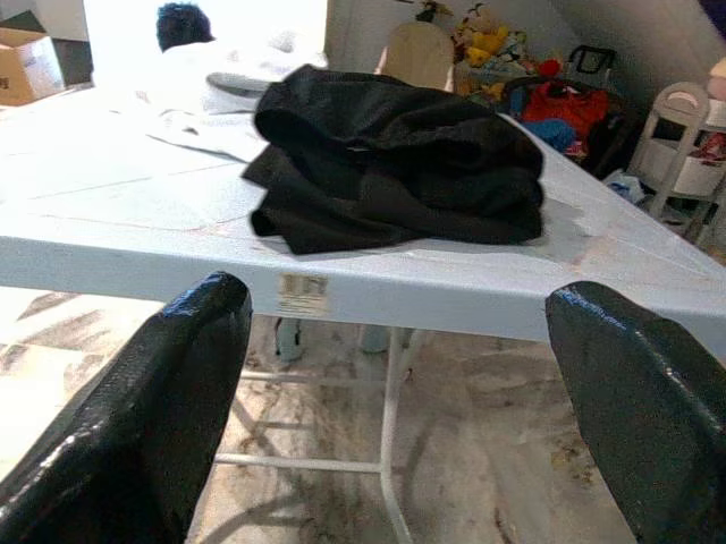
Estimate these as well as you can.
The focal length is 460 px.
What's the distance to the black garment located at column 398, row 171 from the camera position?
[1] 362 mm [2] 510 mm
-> [1] 362 mm
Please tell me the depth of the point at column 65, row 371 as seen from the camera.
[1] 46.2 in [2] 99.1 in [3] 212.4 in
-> [1] 46.2 in
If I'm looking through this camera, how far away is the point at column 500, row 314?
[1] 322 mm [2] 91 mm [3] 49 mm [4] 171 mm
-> [1] 322 mm
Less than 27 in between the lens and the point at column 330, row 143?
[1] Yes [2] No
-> [1] Yes
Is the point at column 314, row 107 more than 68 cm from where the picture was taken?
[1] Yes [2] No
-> [2] No
